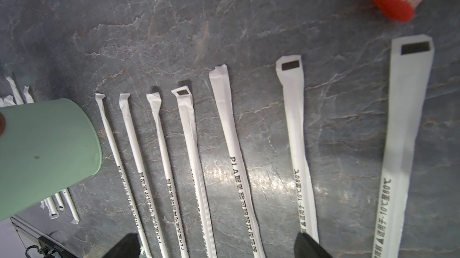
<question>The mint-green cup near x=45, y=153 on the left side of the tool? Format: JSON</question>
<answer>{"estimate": true}</answer>
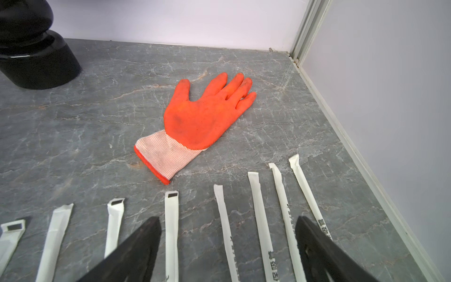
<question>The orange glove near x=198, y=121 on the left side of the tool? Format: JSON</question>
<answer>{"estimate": true}</answer>
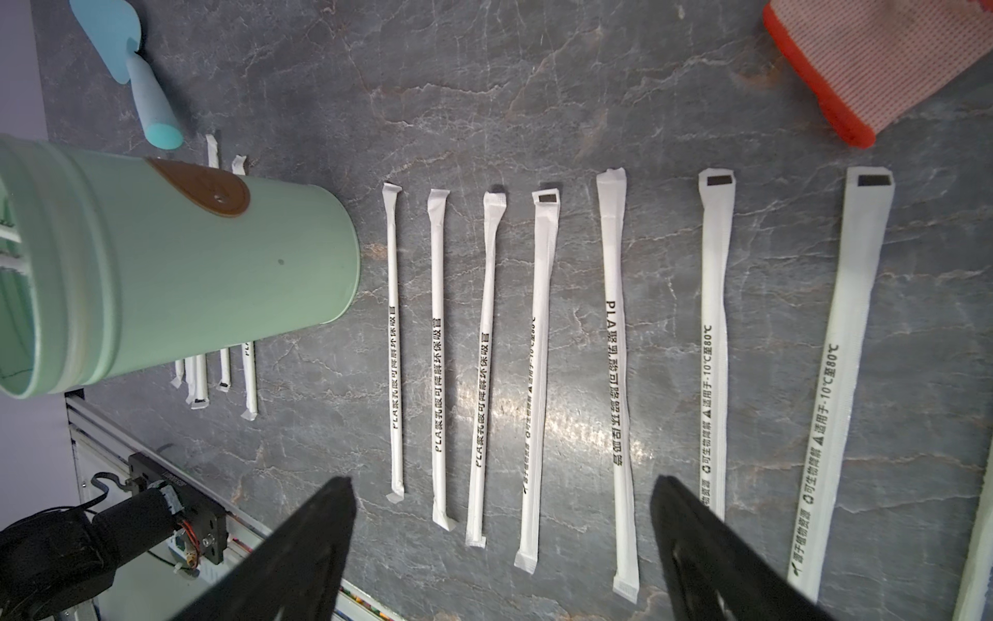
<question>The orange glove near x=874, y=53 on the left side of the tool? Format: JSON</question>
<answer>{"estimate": false}</answer>
